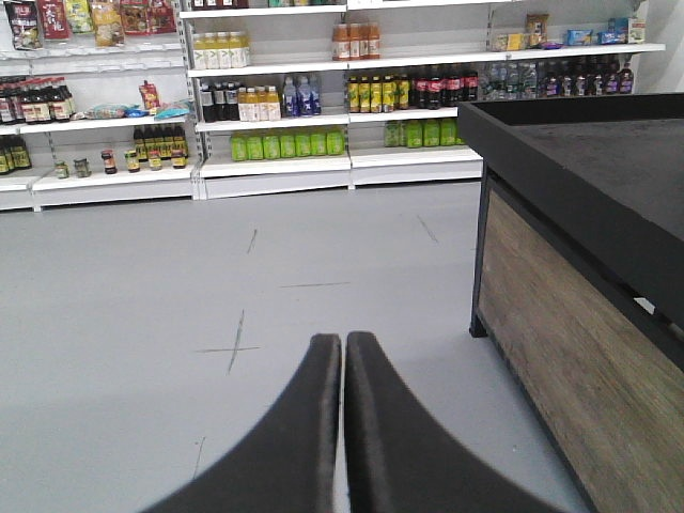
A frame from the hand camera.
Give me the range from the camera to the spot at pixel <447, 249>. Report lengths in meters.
2.363m.
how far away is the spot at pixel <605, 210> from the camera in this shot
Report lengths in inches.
Its depth is about 31.0in.
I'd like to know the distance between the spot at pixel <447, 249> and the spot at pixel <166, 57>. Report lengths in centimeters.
The distance is about 205.7cm.
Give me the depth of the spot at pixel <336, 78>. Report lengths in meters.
Roughly 3.320m.
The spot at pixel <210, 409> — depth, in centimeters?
Roughly 147.4cm from the viewpoint.
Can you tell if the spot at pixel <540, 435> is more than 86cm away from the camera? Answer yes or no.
Yes
